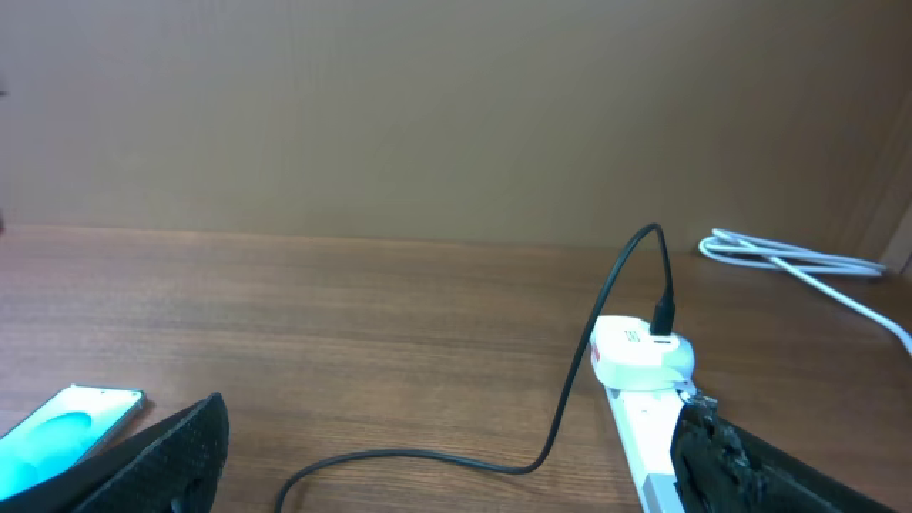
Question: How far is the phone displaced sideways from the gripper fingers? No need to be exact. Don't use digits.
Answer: Left twenty-six centimetres

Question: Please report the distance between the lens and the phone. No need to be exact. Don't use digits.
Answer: Thirty-three centimetres

